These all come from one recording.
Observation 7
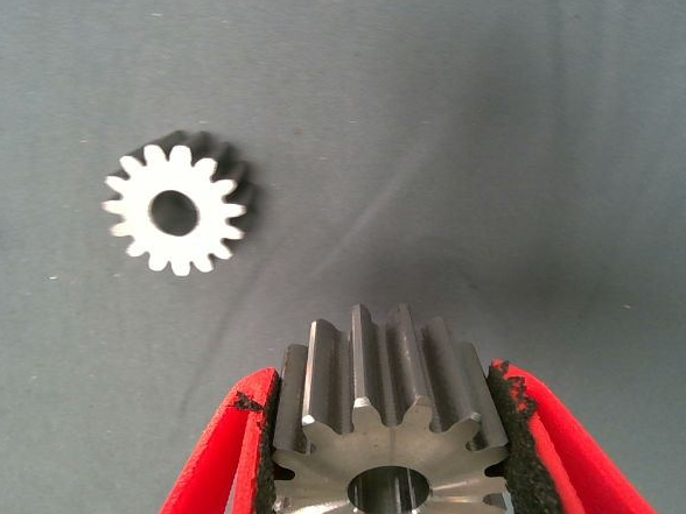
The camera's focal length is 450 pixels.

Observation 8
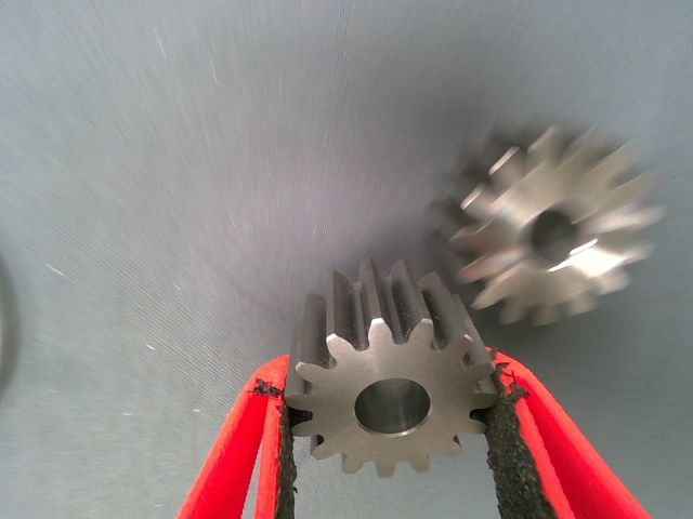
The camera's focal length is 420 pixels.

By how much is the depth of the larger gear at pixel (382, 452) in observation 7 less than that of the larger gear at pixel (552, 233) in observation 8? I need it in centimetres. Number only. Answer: 3.0
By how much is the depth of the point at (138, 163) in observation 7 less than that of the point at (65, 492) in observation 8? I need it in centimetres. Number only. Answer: 3.1
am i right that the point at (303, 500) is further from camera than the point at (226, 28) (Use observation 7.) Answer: no
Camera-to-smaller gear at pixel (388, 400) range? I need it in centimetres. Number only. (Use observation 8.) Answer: 8.9
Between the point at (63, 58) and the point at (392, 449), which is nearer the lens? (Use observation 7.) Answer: point at (392, 449)
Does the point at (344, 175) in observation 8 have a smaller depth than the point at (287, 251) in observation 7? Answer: yes
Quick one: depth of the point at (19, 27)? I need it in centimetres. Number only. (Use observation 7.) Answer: 13.7
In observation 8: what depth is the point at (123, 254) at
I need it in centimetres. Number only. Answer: 12.8
